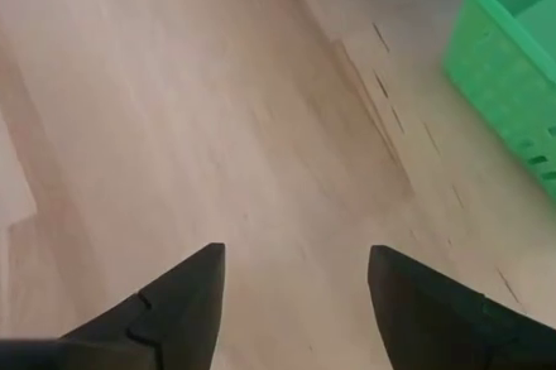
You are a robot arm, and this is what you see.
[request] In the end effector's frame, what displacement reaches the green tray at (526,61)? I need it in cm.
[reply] Right by 6.1 centimetres, then up by 5.0 centimetres, then forward by 2.1 centimetres
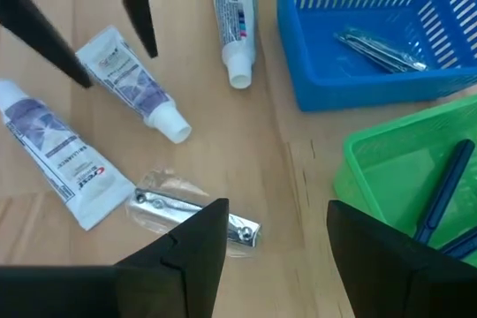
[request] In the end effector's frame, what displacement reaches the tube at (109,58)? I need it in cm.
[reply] Left by 11.1 centimetres, then up by 5.3 centimetres, then forward by 11.0 centimetres
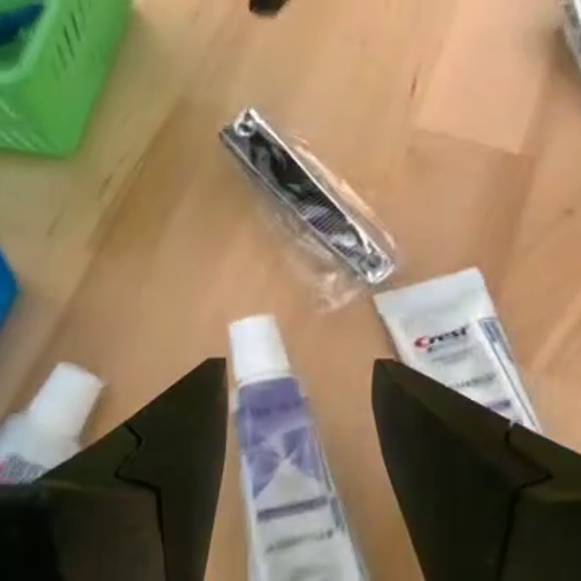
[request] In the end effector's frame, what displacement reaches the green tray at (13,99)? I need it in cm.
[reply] Left by 8.6 centimetres, then up by 5.7 centimetres, then forward by 7.5 centimetres
